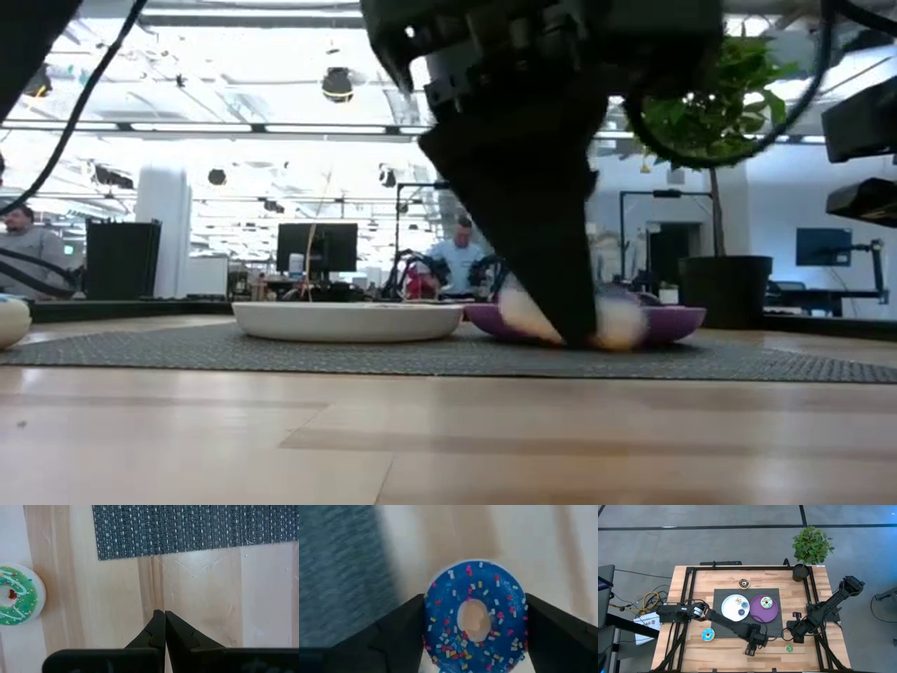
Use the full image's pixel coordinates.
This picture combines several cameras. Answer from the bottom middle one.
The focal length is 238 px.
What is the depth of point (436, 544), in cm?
12.2
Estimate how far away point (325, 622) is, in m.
0.121
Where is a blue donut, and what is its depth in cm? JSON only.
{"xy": [475, 621], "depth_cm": 8.9}
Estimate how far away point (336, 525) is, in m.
0.119
